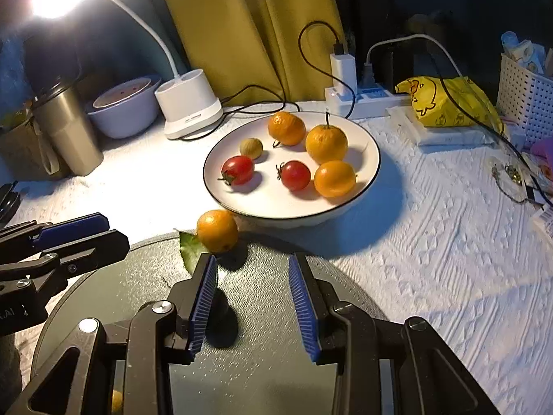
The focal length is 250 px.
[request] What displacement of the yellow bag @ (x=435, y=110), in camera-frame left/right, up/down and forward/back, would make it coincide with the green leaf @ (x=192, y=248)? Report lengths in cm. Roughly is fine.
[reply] left: 26, down: 14, back: 1
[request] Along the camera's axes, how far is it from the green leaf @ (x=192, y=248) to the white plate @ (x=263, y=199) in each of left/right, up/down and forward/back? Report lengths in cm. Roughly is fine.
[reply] right: 6, up: 4, forward: 3
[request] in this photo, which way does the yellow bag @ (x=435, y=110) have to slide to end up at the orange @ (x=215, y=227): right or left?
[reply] left
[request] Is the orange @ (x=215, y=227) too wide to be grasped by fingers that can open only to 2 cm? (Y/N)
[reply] Y.
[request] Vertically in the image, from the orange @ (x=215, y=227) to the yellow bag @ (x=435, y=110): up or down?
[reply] up
